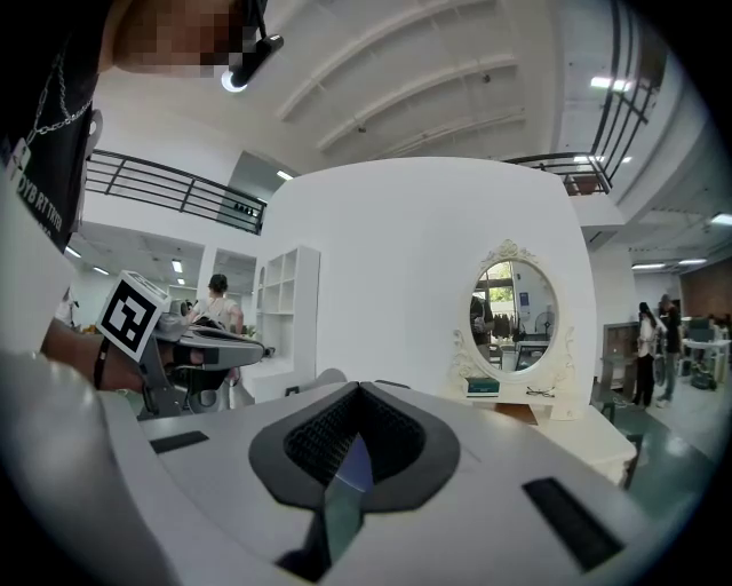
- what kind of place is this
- Large indoor workspace
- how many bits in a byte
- Eight
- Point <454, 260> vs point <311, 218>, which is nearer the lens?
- Point <454, 260>
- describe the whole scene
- The gripper's dark jaws are in the foreground, with a person in a dark top at the left edge near another device carrying a black and white marker. Behind them are a white partition, a white shelf unit and a vanity with an oval mirror. More people stand in the background, and railings run along an upper level under a ribbed ceiling.
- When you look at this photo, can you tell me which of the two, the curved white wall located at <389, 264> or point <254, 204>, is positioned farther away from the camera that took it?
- Point <254, 204>
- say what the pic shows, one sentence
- A wide-angle gripper view with a pointed object between dark textured jaws, facing an ornate dressing table and mirror, with people nearby.
